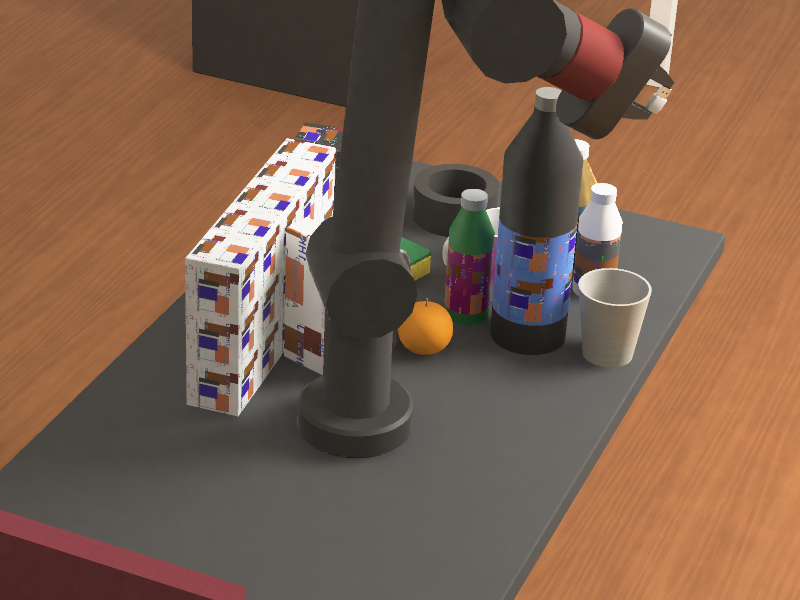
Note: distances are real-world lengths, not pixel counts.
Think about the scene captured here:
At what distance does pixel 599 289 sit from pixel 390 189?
415mm

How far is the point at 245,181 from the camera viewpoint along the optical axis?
157.46 inches

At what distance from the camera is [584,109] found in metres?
2.050

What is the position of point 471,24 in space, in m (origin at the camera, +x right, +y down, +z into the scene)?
(0.066, -0.256, 1.916)

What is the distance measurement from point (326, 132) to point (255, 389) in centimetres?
40.9

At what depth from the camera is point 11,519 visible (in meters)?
1.356

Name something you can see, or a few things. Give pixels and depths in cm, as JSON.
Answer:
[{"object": "plug", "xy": [658, 99], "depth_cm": 210.5}]

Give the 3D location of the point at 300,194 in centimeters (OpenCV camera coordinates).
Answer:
(-11.0, -11.7, 229.4)

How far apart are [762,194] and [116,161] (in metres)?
1.267

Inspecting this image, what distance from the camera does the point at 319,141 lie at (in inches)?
99.21

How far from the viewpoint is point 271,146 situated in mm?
4131

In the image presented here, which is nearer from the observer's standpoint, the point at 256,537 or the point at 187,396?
the point at 256,537

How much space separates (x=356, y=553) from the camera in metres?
2.045

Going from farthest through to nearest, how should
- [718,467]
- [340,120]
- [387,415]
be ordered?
[340,120], [718,467], [387,415]

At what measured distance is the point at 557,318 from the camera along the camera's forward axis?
7.733 feet

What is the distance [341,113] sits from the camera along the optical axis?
4.272 m

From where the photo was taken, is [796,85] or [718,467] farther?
[796,85]

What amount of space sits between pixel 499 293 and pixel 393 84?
0.435 m
